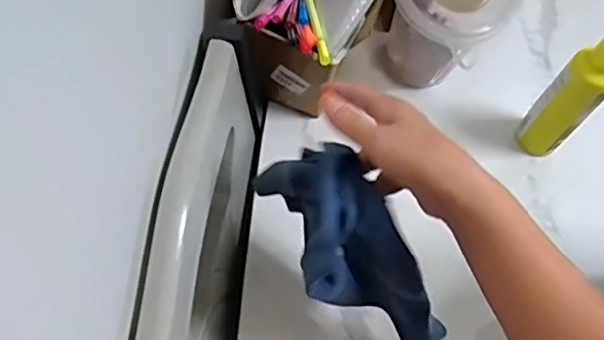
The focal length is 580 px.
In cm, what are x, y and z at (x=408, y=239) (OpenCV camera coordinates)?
(10.4, 6.8, 57.0)

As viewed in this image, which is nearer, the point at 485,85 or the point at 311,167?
the point at 311,167

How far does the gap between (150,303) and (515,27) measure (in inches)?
23.59

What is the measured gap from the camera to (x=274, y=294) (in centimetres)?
57.0

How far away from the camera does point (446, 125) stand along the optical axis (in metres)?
0.732

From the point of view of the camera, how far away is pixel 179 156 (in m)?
0.456

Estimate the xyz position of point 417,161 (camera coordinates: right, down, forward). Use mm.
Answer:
(76, -5, 386)

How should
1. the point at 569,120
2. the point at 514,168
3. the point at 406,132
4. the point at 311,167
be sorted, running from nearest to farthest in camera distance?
the point at 406,132 < the point at 311,167 < the point at 569,120 < the point at 514,168

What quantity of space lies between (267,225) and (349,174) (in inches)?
9.44

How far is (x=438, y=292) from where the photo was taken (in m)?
0.568

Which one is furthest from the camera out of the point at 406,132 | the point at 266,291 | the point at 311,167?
the point at 266,291

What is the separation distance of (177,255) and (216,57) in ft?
0.617

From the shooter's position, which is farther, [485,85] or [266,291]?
[485,85]

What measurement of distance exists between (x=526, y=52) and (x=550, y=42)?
0.127 ft

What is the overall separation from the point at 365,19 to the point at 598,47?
22.0 centimetres

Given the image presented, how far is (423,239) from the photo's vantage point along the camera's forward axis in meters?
0.564

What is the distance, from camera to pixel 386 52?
0.722 meters

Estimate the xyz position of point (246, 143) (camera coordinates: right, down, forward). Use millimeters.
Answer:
(-61, -29, 636)

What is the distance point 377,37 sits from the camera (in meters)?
0.722

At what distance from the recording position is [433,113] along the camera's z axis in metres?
0.735

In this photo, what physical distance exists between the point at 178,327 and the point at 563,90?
1.484 feet

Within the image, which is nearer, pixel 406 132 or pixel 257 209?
pixel 406 132

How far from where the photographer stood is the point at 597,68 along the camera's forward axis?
1.870 feet
